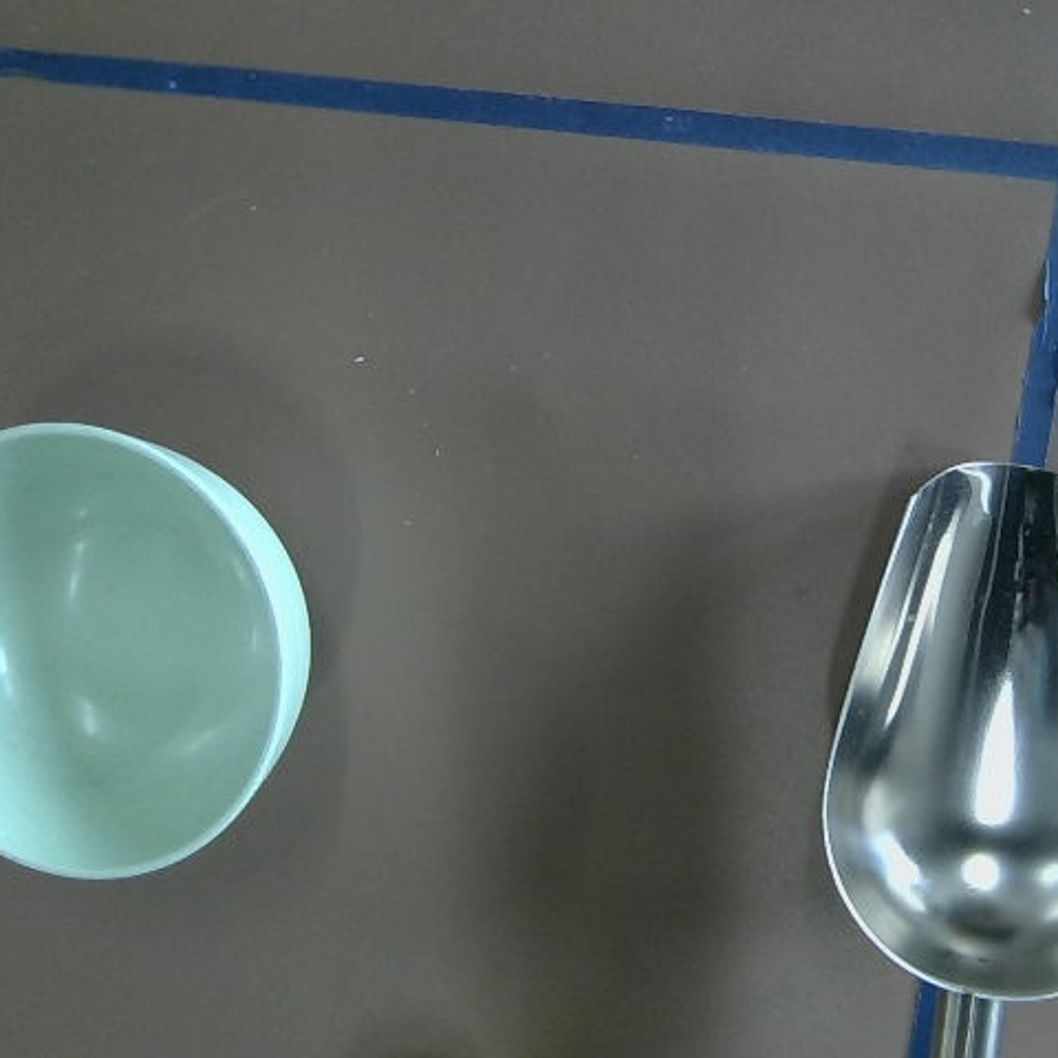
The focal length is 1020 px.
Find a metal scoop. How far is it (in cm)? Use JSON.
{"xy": [997, 739], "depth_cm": 29.6}
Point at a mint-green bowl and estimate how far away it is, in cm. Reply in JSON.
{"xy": [113, 651], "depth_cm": 34.7}
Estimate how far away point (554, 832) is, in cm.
34.4
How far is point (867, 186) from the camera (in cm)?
30.9
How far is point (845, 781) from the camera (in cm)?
29.8
